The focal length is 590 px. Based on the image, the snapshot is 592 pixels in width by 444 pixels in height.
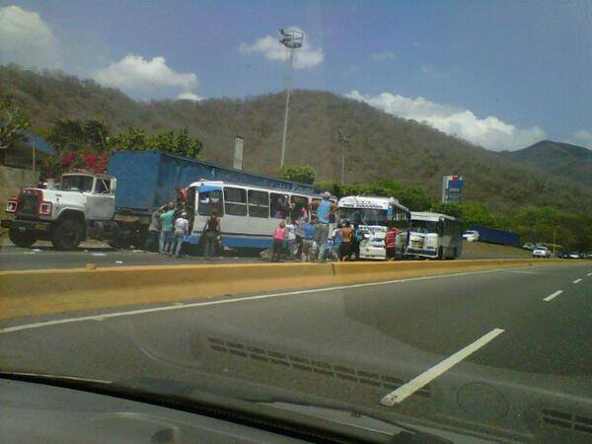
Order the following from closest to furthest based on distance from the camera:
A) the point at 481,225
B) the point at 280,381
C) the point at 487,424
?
the point at 487,424
the point at 280,381
the point at 481,225

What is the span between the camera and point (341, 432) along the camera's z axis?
127 inches

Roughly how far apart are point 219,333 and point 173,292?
2.80 metres

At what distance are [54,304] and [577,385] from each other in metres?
6.27

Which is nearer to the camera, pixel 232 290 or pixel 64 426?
pixel 64 426

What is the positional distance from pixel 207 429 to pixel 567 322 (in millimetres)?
9199

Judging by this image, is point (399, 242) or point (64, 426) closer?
point (64, 426)

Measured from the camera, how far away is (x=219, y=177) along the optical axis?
23219mm

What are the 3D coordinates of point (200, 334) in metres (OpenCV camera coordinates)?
(-1.11, 1.32, 6.90)

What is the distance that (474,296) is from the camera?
46.9 ft

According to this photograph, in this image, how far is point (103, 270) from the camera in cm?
848

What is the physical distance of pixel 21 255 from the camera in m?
15.7

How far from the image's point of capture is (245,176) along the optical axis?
23.9 metres

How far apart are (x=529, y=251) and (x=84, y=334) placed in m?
80.2

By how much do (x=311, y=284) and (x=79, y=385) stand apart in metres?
9.80

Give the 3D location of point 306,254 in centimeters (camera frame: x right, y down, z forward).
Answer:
(37, 113, 2091)

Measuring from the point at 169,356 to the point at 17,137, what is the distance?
16.9 meters

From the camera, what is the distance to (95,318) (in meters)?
7.70

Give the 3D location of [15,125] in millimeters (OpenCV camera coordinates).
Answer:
(-9055, -3103, 19094)

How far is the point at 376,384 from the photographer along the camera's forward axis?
555cm

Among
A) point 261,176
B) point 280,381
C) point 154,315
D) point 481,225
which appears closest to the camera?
point 280,381

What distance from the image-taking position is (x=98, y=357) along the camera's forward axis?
229 inches

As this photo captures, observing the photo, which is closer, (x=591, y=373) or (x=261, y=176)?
(x=591, y=373)
